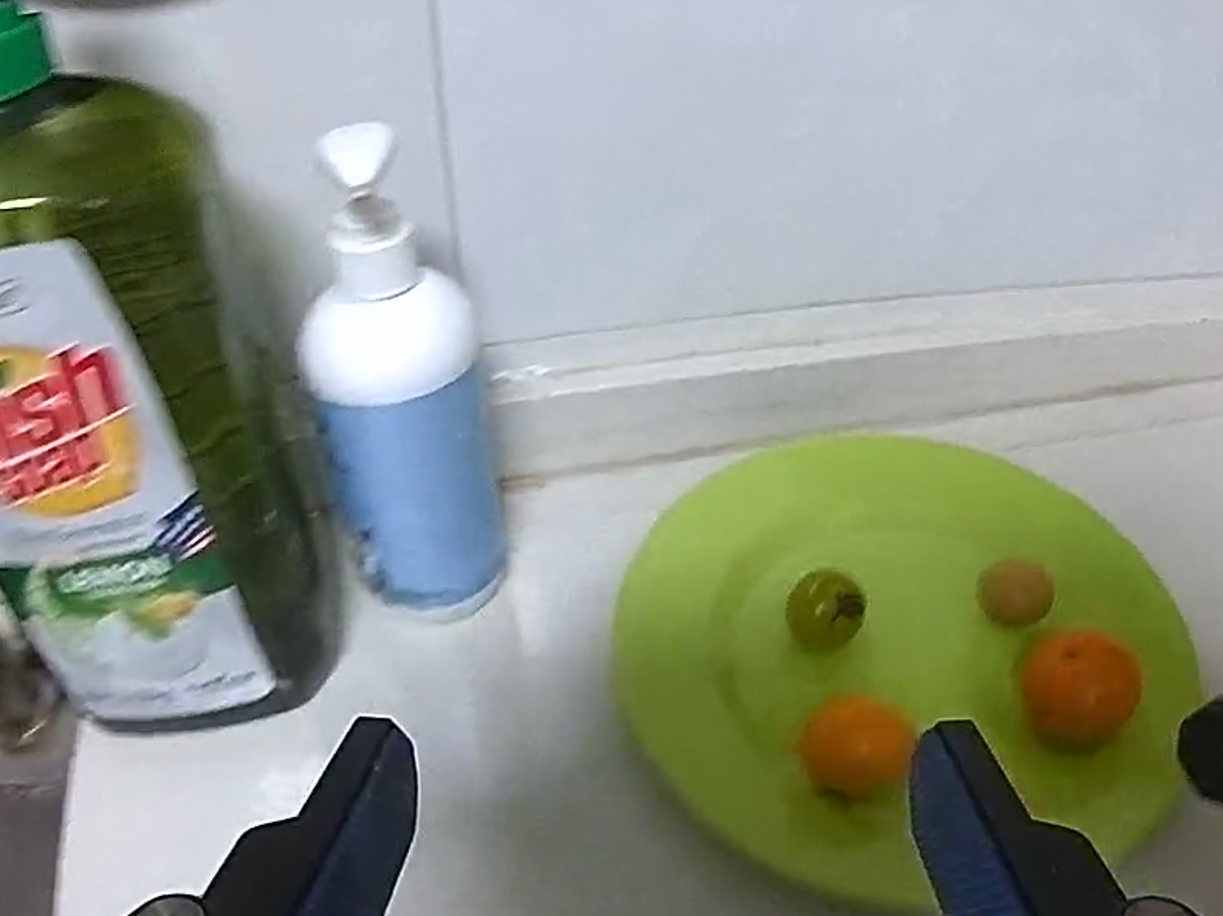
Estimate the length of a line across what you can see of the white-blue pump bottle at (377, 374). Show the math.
Actual span ≈ 5.6 cm
Edges: (306, 387), (479, 357)
Apparent span = √((479 − 306)² + (387 − 357)²) = 176 px
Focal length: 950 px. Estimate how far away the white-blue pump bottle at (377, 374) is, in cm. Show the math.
Depth = focal length × actual span ÷ apparent span = 950 × 5.6 ÷ 176 = 30.2 cm
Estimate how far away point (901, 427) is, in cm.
45.5
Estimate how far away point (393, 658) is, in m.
0.347
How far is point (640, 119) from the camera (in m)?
0.341
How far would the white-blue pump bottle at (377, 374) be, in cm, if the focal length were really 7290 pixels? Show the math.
Depth = focal length × actual span ÷ apparent span = 7290 × 5.6 ÷ 176 = 232.0 cm
